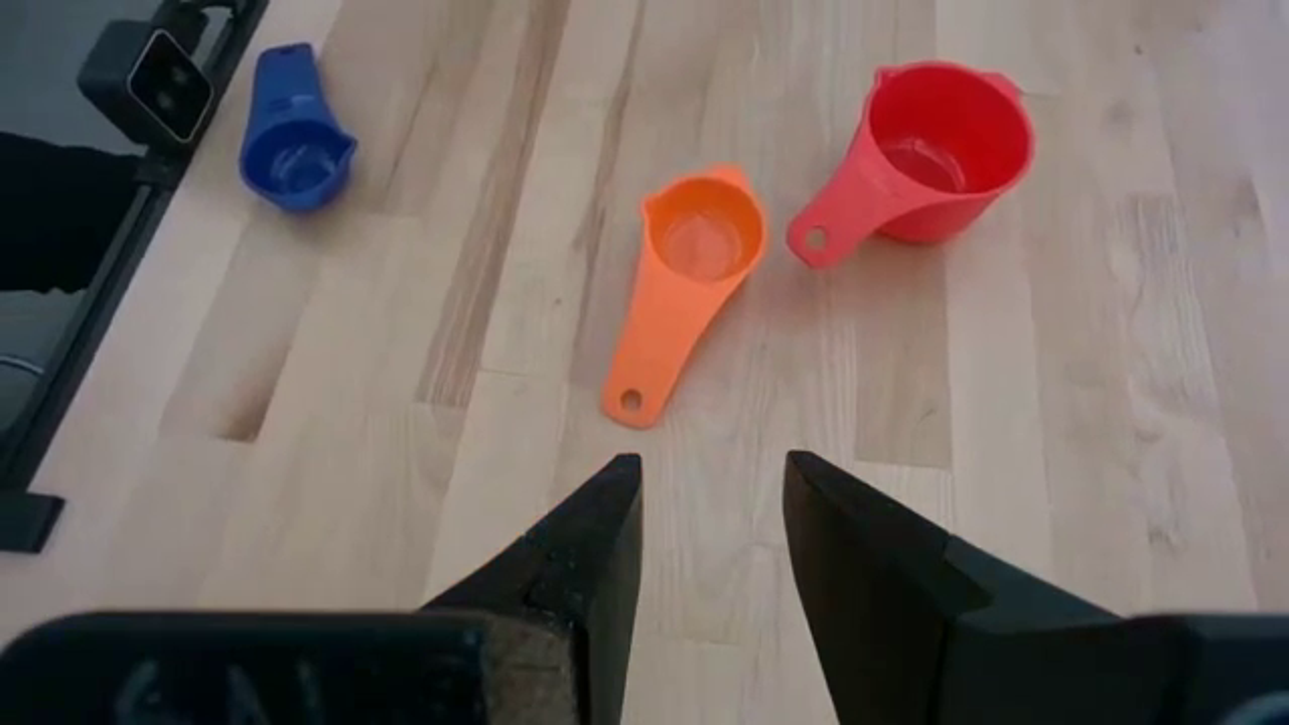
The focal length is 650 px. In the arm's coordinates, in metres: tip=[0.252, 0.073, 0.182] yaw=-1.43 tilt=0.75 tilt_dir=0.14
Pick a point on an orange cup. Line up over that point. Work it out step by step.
Orange cup: pixel (705, 218)
Where the gripper would land: (673, 577)
Offset right in the image ~ 0.018 m
Offset up in the image ~ 0.175 m
Image right, in the arm's axes = (cos(yaw), sin(yaw)) = (cos(-1.43), sin(-1.43)) = (0.140, -0.990)
Image up, in the arm's axes = (-sin(yaw), cos(yaw)) = (0.990, 0.140)
Move = offset right * image right + offset up * image up = 0.018 * (0.140, -0.990) + 0.175 * (0.990, 0.140) = (0.176, 0.007) m
Target = tip + move = (0.252, 0.073) + (0.176, 0.007) = (0.428, 0.080) m
Length of the move = sqrt(0.176**2 + 0.007**2) = 0.176 m
Lined up to begin with (within 0.02 m)? 0.176 >= 0.02, so no
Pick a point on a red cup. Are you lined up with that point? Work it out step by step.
Red cup: pixel (937, 160)
Where the gripper would land: (673, 577)
Offset right in the image ~ 0.152 m
Offset up in the image ~ 0.225 m
Image right, in the arm's axes = (cos(yaw), sin(yaw)) = (cos(-1.43), sin(-1.43)) = (0.140, -0.990)
Image up, in the arm's axes = (-sin(yaw), cos(yaw)) = (0.990, 0.140)
Move = offset right * image right + offset up * image up = 0.152 * (0.140, -0.990) + 0.225 * (0.990, 0.140) = (0.244, -0.119) m
Target = tip + move = (0.252, 0.073) + (0.244, -0.119) = (0.496, -0.046) m
Length of the move = sqrt(0.244**2 + (-0.119)**2) = 0.271 m
Lined up (within 0.02 m)? 0.271 >= 0.02, so no
